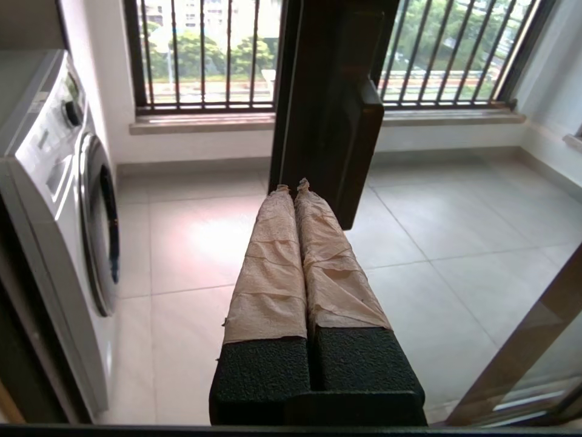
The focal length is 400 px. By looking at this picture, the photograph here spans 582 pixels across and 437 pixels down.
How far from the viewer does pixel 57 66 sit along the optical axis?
92.9 centimetres

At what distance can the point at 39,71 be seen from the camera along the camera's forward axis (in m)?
0.892

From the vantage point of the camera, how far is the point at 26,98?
2.574 ft

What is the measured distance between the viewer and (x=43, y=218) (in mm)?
675

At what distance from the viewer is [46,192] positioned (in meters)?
0.678

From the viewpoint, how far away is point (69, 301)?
80.6 centimetres

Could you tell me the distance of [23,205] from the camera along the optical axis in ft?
2.114
